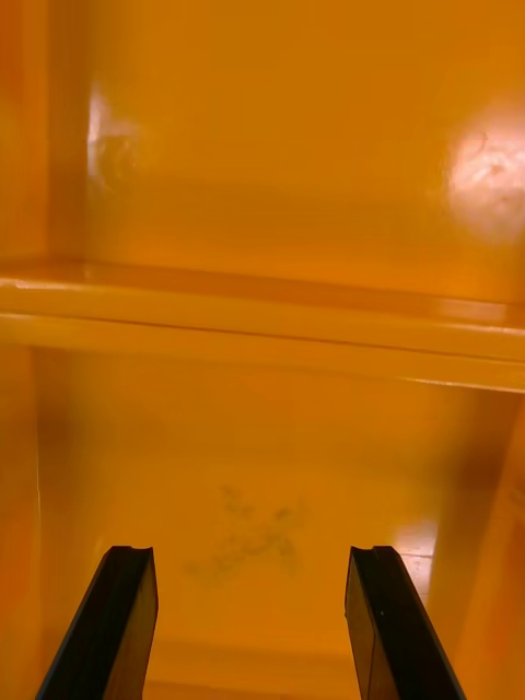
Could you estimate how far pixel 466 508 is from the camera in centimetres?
28.4

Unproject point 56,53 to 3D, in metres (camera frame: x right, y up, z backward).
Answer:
(-0.104, 0.156, -0.225)

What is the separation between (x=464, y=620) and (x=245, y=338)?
0.274 metres

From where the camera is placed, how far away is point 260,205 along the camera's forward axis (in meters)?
0.241

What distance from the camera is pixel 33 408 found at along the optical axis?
0.271 metres

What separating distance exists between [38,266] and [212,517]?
0.188m

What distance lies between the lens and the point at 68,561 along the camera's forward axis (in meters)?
0.298

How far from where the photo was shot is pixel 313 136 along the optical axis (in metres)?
0.233

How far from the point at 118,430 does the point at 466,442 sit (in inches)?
8.73

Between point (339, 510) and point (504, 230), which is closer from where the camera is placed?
point (504, 230)

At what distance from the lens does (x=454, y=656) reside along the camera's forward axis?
310 mm

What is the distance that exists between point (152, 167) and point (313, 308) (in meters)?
0.126

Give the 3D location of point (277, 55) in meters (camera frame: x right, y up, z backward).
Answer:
(0.013, 0.155, -0.224)

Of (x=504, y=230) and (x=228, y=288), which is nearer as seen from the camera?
(x=228, y=288)

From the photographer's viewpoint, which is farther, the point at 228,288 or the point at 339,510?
the point at 339,510

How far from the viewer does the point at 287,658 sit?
31.4cm

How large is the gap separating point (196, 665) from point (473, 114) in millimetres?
404

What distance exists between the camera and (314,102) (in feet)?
0.752

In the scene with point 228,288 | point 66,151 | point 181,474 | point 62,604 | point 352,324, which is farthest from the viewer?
point 62,604

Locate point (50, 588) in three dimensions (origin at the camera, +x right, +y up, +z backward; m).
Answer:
(-0.144, -0.170, -0.303)

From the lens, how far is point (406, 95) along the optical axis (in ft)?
0.748

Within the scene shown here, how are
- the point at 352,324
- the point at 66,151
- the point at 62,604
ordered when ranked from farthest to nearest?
the point at 62,604
the point at 66,151
the point at 352,324

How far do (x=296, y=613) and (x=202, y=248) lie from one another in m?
0.259
